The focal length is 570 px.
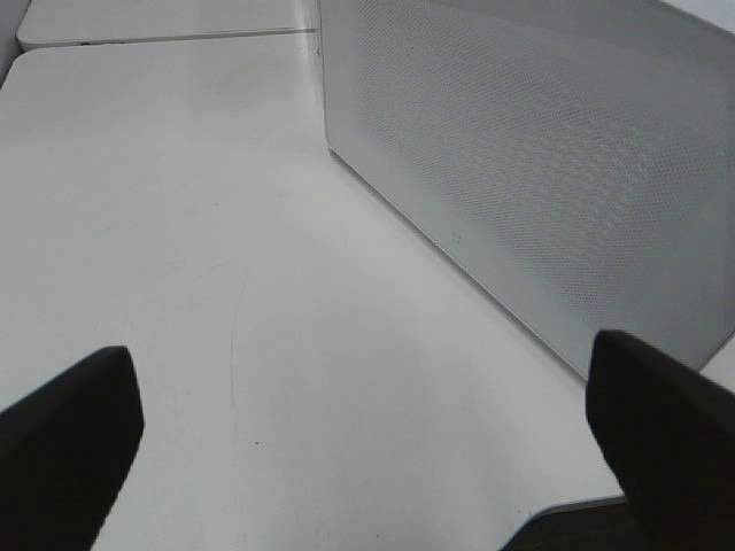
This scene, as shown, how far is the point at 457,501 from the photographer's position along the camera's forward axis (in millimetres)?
343

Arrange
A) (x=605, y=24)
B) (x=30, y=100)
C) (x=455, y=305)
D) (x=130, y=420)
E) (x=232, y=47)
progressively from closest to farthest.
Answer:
(x=130, y=420)
(x=605, y=24)
(x=455, y=305)
(x=30, y=100)
(x=232, y=47)

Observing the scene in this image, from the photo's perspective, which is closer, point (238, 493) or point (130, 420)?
point (130, 420)

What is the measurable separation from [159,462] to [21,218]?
0.864ft

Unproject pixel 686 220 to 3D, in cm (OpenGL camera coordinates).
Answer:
(14.8, 1.4, -26.4)

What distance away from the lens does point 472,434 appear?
369 millimetres

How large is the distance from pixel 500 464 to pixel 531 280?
0.119 metres

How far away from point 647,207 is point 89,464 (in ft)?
0.866

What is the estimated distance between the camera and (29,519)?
0.084 m

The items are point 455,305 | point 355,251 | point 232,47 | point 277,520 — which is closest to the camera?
point 277,520

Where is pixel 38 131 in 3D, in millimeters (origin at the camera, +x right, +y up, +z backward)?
(-321, 117, -562)

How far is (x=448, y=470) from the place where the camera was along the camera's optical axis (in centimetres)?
35.5

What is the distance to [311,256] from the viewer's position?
46.3 centimetres

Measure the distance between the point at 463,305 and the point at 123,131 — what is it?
37.5 cm

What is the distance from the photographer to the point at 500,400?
15.15 inches

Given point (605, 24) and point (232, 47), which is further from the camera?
point (232, 47)

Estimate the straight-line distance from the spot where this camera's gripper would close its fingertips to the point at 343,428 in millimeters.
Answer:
264

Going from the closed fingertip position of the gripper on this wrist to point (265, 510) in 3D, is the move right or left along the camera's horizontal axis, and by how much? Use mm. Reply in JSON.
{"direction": "left", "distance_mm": 59}

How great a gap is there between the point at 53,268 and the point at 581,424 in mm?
409

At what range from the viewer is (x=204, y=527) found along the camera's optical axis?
33.2cm

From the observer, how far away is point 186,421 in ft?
1.223

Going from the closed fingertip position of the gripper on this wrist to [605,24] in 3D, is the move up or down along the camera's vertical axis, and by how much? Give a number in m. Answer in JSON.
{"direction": "up", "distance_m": 0.131}

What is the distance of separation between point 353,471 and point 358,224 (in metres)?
0.208

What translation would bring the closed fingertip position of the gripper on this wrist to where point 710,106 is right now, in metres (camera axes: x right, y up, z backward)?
(0.139, 0.090, -0.110)

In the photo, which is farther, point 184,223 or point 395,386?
point 184,223

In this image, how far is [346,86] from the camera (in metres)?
0.461

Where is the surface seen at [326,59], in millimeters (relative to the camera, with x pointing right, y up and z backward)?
(-32, 157, -466)
